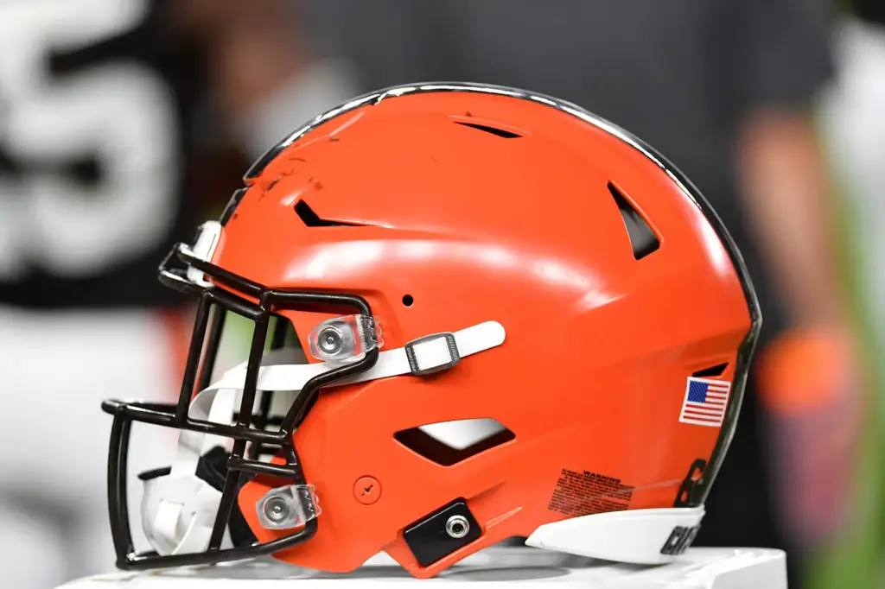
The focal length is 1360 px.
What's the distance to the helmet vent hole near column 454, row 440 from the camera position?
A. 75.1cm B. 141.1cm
A
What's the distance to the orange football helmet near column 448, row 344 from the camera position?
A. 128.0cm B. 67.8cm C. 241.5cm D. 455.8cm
B
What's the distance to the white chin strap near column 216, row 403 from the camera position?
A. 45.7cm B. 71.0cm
B
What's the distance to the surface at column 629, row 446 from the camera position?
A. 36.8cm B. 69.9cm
B
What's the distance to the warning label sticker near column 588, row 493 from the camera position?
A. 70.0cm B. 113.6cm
A
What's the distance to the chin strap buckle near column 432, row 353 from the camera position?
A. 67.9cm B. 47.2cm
A
